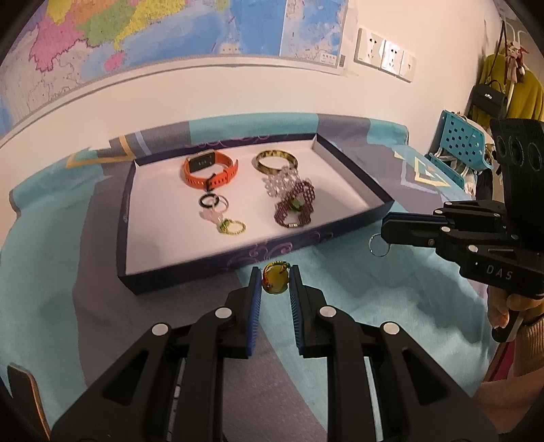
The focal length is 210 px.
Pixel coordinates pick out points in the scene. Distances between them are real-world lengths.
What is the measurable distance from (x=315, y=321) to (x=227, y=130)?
333mm

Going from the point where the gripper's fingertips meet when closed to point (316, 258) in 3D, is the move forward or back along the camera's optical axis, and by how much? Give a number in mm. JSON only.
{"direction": "forward", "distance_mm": 65}

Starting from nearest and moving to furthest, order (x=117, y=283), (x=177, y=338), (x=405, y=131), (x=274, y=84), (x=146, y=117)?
1. (x=177, y=338)
2. (x=117, y=283)
3. (x=146, y=117)
4. (x=274, y=84)
5. (x=405, y=131)

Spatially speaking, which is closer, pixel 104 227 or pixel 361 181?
pixel 104 227

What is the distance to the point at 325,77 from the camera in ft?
1.135

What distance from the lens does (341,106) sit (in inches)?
16.08

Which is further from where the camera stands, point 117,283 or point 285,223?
point 285,223

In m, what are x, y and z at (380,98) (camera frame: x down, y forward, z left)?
(-0.319, 0.429, -0.283)

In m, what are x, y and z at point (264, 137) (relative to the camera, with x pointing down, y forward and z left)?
(-0.126, 0.303, 0.015)

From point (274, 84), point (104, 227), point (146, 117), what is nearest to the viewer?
point (104, 227)

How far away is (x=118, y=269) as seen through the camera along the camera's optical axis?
12.6 centimetres

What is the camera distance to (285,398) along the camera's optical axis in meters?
0.105

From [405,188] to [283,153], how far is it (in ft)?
0.720

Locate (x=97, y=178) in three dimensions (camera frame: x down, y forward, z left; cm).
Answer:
(-6.9, 25.5, 29.8)

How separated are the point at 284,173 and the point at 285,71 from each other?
0.710 ft

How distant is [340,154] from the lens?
0.983ft

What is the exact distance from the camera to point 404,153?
0.424 metres

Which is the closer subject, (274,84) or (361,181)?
(361,181)

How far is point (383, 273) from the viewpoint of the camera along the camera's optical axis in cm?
18.8

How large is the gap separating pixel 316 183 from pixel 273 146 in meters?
0.095

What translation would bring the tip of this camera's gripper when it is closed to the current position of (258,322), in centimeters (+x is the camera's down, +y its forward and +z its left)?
(4.5, 1.7, 1.1)

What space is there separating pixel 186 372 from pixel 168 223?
180 millimetres

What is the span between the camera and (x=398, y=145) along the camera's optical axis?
1.509 feet

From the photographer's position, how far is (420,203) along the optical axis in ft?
0.940

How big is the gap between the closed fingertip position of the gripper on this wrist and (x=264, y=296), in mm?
45

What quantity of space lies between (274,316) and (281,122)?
333 mm

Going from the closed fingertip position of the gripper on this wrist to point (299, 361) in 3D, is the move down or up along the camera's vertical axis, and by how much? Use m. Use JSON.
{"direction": "down", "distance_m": 0.070}
